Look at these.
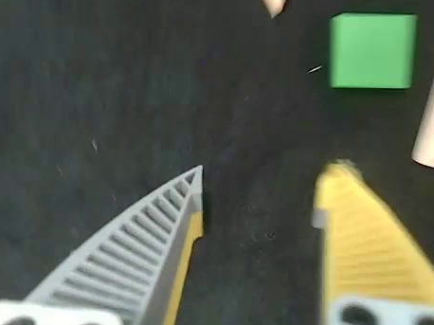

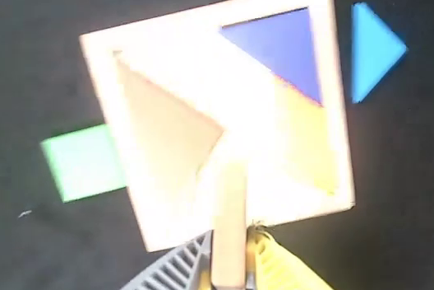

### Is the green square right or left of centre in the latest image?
left

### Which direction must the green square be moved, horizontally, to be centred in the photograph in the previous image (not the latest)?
left

